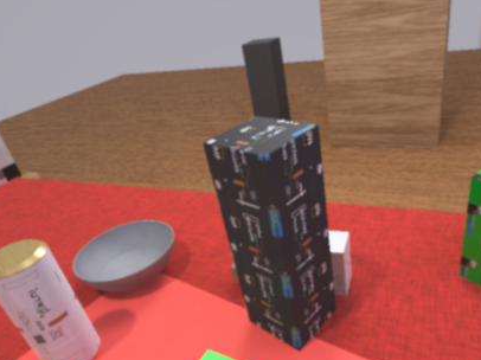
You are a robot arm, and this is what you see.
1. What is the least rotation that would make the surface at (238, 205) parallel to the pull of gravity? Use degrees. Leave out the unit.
0
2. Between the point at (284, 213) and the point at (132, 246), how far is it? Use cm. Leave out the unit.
33.1
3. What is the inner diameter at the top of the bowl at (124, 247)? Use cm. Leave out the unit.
12.3
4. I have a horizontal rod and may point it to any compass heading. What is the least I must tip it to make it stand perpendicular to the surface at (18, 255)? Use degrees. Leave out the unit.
90
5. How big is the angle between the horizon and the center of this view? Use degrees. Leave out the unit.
26
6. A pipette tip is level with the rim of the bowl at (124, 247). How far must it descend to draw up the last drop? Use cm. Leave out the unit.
3.4
